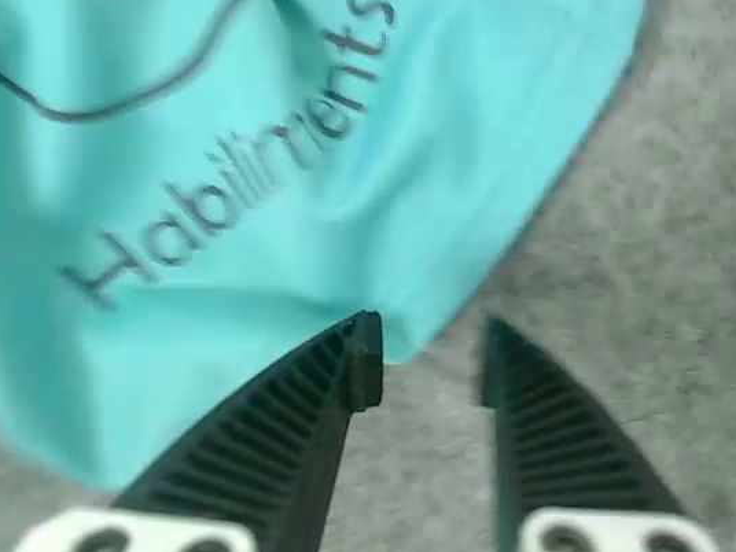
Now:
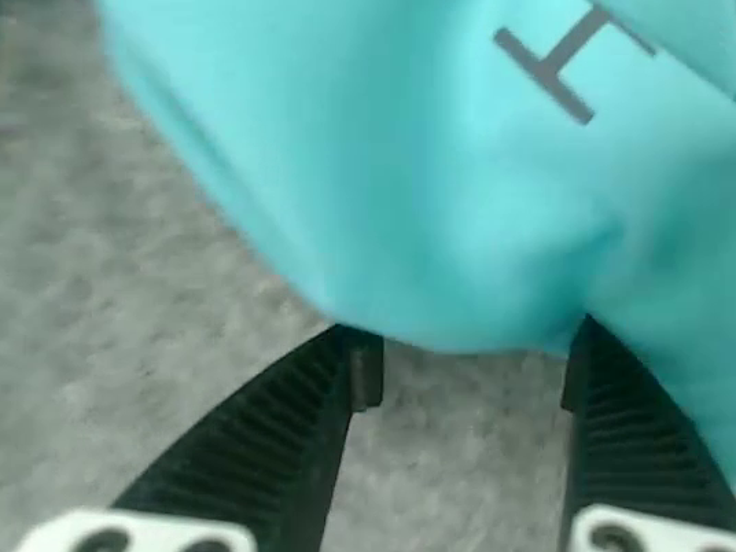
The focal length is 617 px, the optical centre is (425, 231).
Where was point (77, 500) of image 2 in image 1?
hidden
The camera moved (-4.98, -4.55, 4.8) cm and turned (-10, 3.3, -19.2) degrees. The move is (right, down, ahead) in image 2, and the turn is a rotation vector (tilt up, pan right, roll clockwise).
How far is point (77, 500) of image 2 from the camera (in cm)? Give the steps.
In image 1: hidden, so can't triangulate
Depth by eye ≈ 13.7 cm
